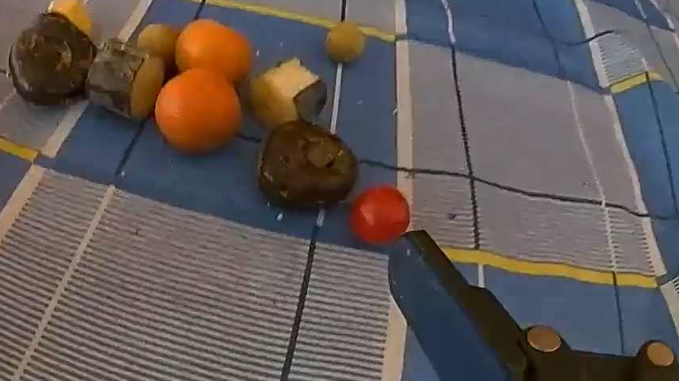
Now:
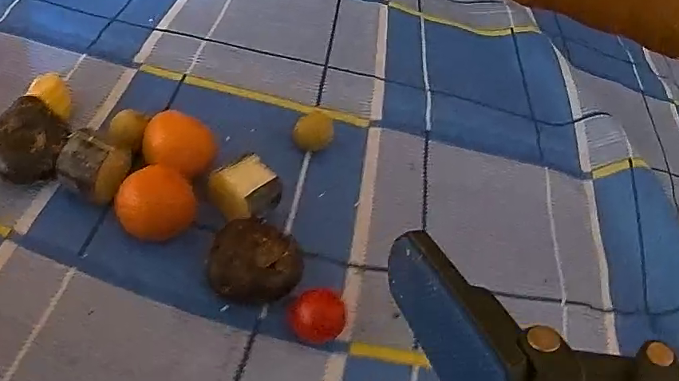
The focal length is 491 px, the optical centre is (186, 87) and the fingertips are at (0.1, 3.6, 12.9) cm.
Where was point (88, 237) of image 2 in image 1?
[125, 155]
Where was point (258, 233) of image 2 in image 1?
[309, 134]
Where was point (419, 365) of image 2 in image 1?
[483, 263]
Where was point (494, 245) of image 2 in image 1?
[532, 151]
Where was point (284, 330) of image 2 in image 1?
[346, 234]
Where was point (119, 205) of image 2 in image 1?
[159, 114]
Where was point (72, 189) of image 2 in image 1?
[105, 104]
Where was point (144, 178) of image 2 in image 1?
[186, 81]
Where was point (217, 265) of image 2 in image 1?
[270, 169]
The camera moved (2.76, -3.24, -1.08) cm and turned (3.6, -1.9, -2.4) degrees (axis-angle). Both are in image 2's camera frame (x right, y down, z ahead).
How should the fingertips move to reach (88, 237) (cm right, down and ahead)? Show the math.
Match in image 1: (125, 155)
Lens distortion: too large to triangulate
Depth ≈ 24.7 cm
Right of the camera ≈ -5.1 cm
Down from the camera ≈ 7.9 cm
From the fingertips = (right, down, depth) - fingertips = (-5.1, 7.9, 24.7) - (0.1, 3.6, 12.9) = (-5.2, 4.3, 11.8) cm
Would closing now pinch that exact spot? no
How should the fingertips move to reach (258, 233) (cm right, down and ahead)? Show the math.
Match in image 1: (309, 134)
Lens distortion: small
Corrected for the turn = (309, 134) rotated by (-3.6, 1.9, 2.4) degrees = (325, 171)
Disparity in x = 325 - 258 = 67 px
Pixels from centre = 325 - 186 = 139 px
Depth = (focal length * move right - pixels from centre * move ahead) / disparity = (491 * 2.76 - 139 * (-1.08)) / 67 = (1355.16 - (-150.12)) / 67 = 1505.28 / 67 = 22.5 cm
Right of the camera ≈ 3.4 cm
Down from the camera ≈ 6.9 cm
From the fingertips = (right, down, depth) - fingertips = (3.4, 6.9, 22.5) - (0.1, 3.6, 12.9) = (3.3, 3.3, 9.6) cm
Would closing now pinch that exact spot? no
